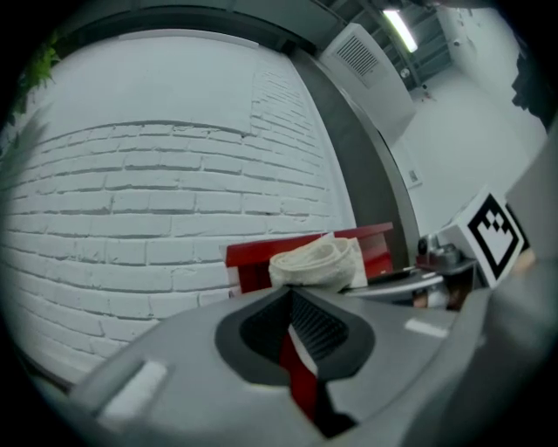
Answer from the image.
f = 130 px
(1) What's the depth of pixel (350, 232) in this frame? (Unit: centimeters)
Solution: 17.7 cm
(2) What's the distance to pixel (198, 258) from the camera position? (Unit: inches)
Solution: 10.9 in
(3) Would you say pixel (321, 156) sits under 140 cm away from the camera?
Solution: yes
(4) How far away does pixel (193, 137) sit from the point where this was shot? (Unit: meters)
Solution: 0.329 m
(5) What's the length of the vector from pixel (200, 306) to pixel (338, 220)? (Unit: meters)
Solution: 0.579 m
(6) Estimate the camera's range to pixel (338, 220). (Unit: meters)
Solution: 0.561 m
